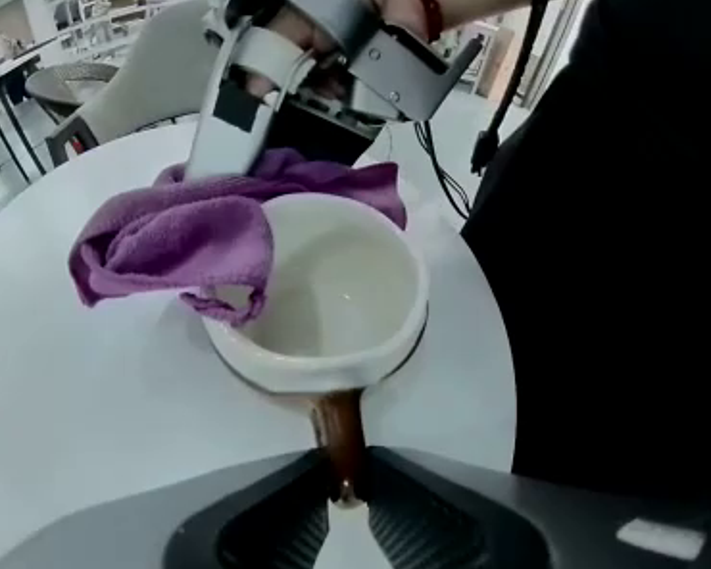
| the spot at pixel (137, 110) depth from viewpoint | 20.5 inches |
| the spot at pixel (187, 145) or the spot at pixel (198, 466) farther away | The spot at pixel (187, 145) |
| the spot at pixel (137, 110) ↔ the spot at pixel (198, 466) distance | 29.9 inches |
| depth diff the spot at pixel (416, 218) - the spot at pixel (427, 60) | 4.7 inches |
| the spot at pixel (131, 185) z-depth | 9.1 inches |
